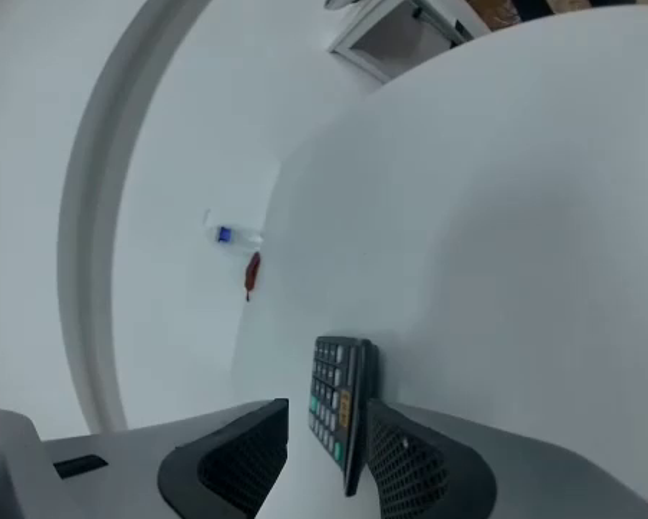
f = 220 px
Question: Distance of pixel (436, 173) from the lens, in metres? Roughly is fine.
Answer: 0.18 metres

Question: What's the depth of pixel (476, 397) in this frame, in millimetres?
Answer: 95 millimetres

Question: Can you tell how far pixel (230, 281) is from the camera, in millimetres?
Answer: 814 millimetres

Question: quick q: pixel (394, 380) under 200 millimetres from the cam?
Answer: yes

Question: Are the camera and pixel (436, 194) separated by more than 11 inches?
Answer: no

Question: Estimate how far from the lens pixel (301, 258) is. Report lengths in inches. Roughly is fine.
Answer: 15 inches

